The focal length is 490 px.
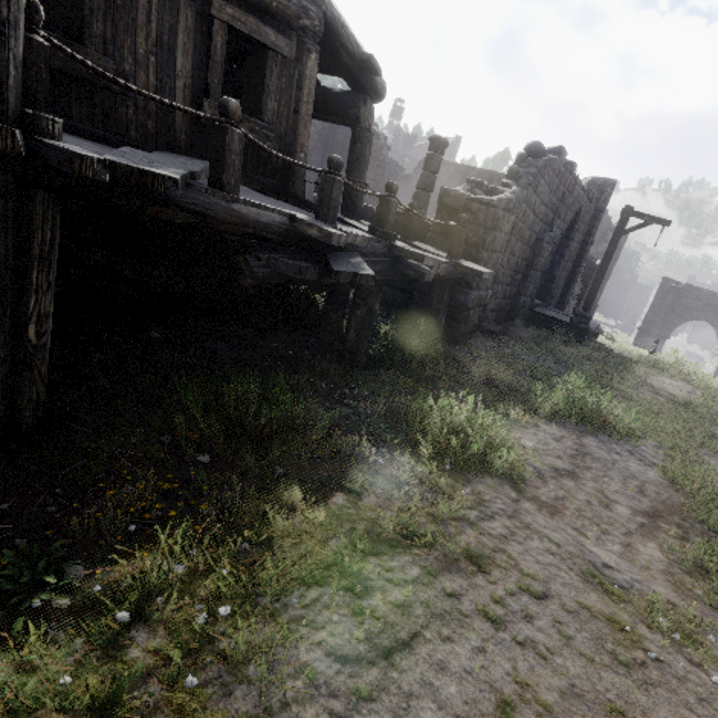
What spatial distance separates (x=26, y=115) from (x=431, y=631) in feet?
13.4

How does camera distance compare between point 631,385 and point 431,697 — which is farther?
point 631,385

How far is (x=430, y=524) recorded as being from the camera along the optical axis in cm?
382

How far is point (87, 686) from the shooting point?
209 centimetres

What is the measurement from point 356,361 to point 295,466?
3.46 metres

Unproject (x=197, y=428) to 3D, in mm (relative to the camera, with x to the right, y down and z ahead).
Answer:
(-1366, 616, 4345)

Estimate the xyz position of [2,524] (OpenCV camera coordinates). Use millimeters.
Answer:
(-2125, 1012, 3105)

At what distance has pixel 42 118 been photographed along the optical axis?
3490 millimetres

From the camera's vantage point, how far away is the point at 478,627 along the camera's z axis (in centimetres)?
290

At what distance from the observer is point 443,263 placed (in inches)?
337

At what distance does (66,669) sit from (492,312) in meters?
13.1

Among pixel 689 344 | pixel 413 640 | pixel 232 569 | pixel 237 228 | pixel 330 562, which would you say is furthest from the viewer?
pixel 689 344

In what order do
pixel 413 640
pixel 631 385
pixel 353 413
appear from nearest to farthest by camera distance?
pixel 413 640 → pixel 353 413 → pixel 631 385

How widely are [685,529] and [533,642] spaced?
3123mm

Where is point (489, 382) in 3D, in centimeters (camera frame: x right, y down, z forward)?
(246, 46, 890)

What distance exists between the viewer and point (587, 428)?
714cm

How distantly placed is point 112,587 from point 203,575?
478 mm

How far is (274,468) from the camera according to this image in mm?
4387

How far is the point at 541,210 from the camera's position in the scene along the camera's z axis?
1420 centimetres

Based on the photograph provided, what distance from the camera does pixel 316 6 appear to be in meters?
7.70

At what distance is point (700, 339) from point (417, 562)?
84931 millimetres

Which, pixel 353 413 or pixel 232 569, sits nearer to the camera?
pixel 232 569

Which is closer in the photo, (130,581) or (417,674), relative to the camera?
(417,674)
